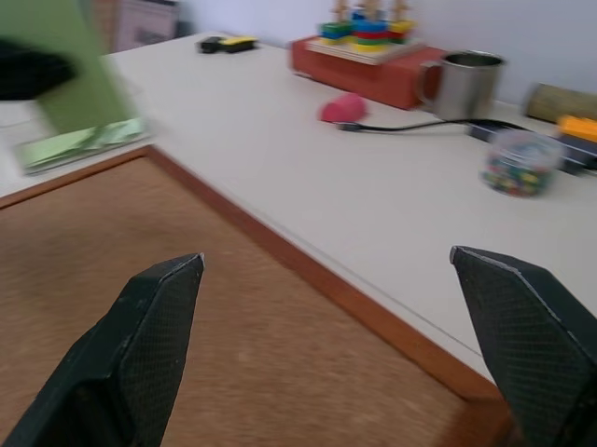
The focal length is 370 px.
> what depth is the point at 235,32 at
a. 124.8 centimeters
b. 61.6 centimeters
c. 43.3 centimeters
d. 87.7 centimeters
d.
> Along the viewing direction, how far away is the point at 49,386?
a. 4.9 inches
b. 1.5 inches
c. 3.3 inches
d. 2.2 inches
d.
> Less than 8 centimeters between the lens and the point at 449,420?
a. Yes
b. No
b.
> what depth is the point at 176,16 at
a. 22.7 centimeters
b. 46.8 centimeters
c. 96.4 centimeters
c.
